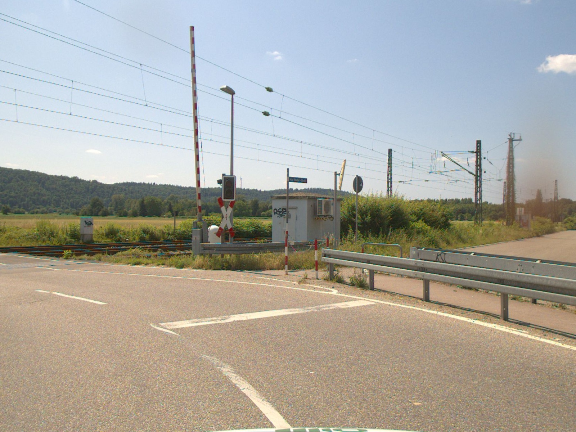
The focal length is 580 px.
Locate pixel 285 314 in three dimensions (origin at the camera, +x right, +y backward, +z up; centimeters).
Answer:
(-4, -909, -146)

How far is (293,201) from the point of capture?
75.6ft

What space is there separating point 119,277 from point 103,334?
8.12 meters

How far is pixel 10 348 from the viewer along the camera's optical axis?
22.4 ft

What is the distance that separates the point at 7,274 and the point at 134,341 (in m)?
11.3

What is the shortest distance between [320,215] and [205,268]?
6.24m

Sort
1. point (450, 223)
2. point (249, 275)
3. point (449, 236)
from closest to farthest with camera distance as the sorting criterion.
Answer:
1. point (249, 275)
2. point (449, 236)
3. point (450, 223)

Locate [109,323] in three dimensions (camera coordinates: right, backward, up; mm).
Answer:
(-2578, -8404, -1483)

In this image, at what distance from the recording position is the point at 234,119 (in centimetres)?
1989

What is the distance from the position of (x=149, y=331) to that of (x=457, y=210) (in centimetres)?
3238

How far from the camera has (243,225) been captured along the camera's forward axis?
1969 inches

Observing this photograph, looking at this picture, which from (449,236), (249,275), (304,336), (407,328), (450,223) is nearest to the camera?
(304,336)

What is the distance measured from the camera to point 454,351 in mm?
6583

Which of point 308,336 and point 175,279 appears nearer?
point 308,336

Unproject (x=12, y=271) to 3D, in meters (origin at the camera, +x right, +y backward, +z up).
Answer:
(-8.15, -17.23, -1.58)

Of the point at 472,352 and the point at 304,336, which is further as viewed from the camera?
the point at 304,336

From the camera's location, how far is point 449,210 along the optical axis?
36.7 meters

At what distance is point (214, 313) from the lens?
9193mm

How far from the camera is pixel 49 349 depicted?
6.85 metres

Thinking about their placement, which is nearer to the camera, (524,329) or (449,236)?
(524,329)

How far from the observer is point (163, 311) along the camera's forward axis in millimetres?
9418

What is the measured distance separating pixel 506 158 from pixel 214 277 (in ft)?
200

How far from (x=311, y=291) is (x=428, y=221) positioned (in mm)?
22247
